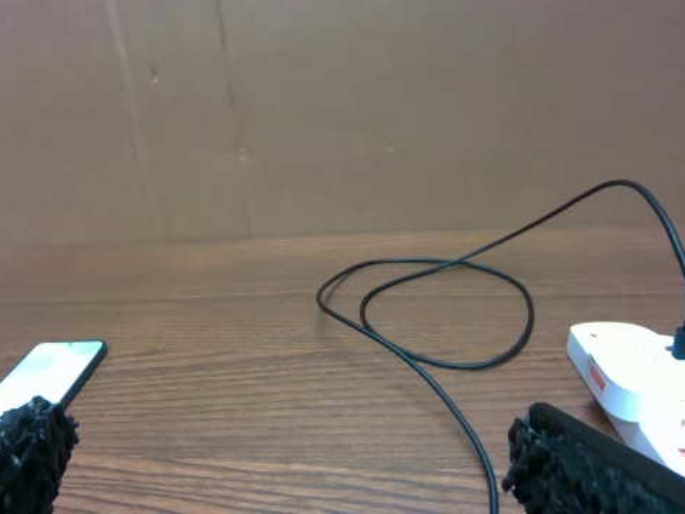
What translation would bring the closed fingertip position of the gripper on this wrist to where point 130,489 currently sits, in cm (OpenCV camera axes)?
(-12.9, 11.7, 19.4)

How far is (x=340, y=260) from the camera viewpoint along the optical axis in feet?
1.862

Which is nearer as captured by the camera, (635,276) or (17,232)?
(635,276)

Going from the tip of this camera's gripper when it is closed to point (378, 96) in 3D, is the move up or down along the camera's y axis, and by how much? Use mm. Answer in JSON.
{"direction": "up", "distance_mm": 228}

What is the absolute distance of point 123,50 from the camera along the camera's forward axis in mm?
551

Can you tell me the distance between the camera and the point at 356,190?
24.19 inches

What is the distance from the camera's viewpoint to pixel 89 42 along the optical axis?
548 mm

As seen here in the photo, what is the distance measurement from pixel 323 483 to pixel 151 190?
0.484 m

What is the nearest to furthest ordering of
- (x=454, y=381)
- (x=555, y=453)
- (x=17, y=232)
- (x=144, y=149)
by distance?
(x=555, y=453)
(x=454, y=381)
(x=144, y=149)
(x=17, y=232)

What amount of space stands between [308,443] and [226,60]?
0.452 m

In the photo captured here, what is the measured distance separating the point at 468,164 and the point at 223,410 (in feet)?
1.374

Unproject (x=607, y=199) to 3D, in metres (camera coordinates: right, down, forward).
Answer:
(0.327, -0.072, 0.606)

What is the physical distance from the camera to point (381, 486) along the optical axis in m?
0.288

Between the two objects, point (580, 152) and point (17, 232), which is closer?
point (580, 152)

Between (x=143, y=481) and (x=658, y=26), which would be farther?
(x=658, y=26)

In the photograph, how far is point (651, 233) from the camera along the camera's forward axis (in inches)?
22.99

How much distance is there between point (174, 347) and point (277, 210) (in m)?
0.263

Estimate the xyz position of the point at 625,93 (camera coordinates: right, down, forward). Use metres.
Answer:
(0.320, -0.186, 0.554)

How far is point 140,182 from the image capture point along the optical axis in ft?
2.041

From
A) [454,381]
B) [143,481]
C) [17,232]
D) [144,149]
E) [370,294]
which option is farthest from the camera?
[17,232]

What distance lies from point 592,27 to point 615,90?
0.076 meters

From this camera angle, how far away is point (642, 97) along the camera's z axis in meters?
0.555

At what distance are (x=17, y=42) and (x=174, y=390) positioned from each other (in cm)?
50.8

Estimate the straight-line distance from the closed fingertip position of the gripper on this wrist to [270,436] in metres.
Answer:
0.253

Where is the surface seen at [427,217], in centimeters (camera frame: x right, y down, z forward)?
(11.0, -5.2, 62.6)

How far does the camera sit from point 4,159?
0.617m

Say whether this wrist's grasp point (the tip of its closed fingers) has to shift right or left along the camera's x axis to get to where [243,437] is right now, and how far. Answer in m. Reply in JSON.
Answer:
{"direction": "left", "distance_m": 0.062}
